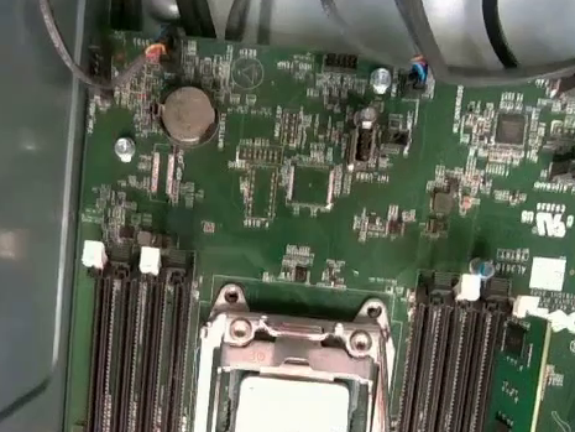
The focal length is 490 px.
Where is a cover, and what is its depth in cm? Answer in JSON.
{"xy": [294, 338], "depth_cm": 18.7}
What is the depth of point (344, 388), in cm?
18.6
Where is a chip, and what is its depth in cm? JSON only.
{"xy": [288, 412], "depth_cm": 18.6}
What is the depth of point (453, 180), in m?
0.187
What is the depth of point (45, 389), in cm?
18.0
